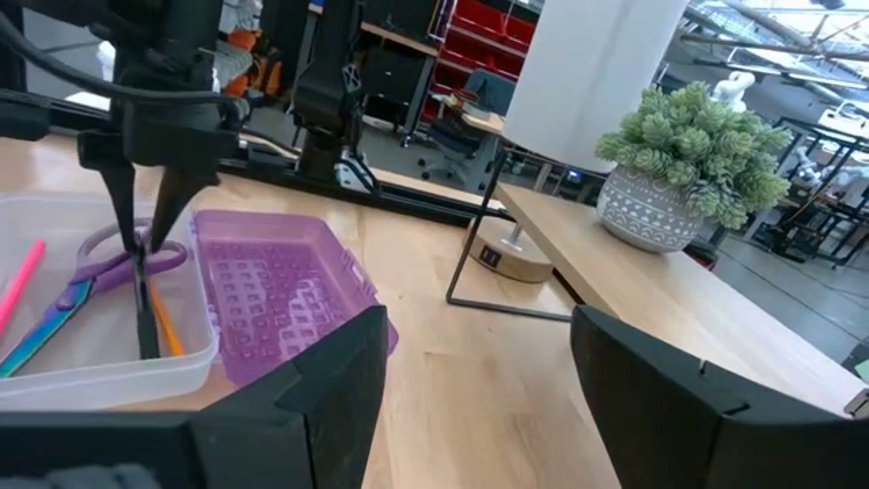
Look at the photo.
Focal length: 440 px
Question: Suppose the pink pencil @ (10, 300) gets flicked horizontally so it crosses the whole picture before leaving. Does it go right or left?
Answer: right

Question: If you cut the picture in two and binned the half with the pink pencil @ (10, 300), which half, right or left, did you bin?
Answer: left

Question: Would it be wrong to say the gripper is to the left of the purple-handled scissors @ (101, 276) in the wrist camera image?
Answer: yes

